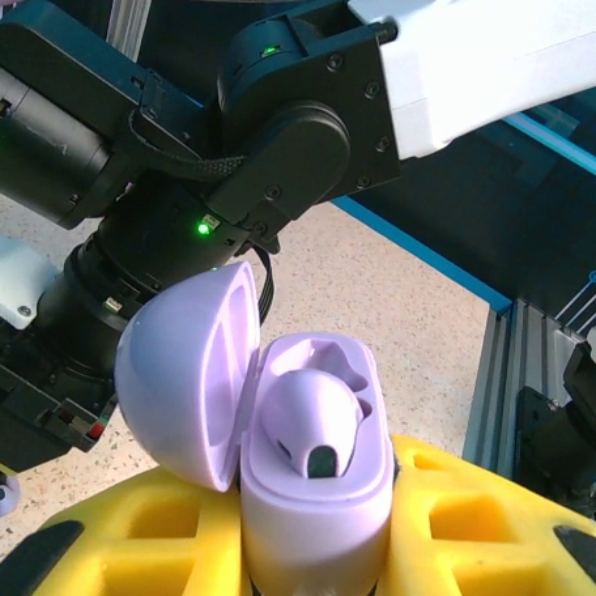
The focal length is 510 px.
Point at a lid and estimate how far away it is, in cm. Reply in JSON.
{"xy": [187, 350], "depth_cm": 6.6}
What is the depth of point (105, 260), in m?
0.226
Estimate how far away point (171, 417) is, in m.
0.064
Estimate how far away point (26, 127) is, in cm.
17.9
